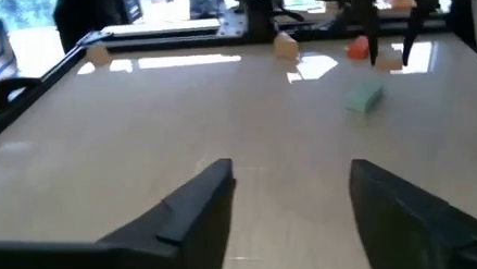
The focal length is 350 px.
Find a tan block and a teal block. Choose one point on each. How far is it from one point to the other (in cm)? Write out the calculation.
Tan block: at (286, 47), depth ≈ 61.3 cm
Teal block: at (366, 98), depth ≈ 47.2 cm
Offset across the image ≈ 13.4 cm
Depth offset = 61.3 - 47.2 = 14.1 cm
Total distance = √(offset across the image² + depth offset²) = √(13.4² + 14.1²) = 19.5 cm
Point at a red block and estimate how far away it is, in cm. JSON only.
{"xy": [359, 49], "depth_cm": 58.9}
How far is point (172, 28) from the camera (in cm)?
75.7
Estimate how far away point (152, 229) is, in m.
0.064
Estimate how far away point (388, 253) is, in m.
0.080
